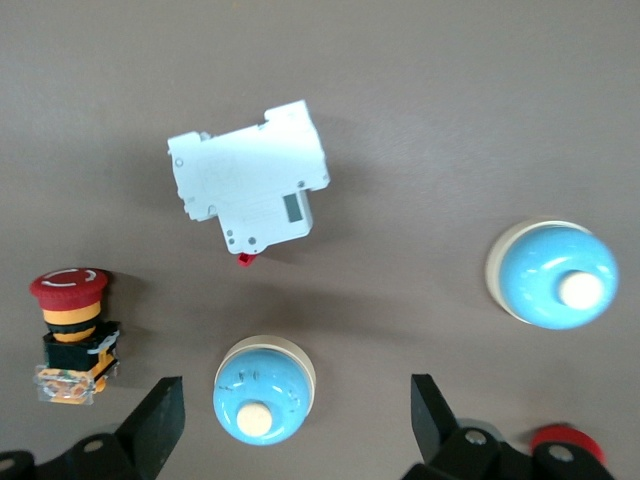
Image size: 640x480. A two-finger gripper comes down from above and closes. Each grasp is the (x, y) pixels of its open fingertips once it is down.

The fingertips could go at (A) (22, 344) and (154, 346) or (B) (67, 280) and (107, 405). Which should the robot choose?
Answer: A

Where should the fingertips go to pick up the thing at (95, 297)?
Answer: [[42, 325], [134, 336]]

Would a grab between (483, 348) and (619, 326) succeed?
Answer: No

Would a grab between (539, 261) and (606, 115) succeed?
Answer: No

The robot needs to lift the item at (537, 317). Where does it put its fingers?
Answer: [[506, 330], [580, 208]]

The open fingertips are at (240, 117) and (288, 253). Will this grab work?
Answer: Yes

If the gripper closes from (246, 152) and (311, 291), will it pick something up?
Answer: No

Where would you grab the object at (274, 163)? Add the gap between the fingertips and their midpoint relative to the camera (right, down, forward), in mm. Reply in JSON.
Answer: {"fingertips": [[244, 115], [283, 259]], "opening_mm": 85, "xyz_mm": [-33, -30, 223]}

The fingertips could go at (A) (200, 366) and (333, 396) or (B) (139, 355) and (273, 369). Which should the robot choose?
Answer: A

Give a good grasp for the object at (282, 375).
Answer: [[203, 361], [330, 401]]

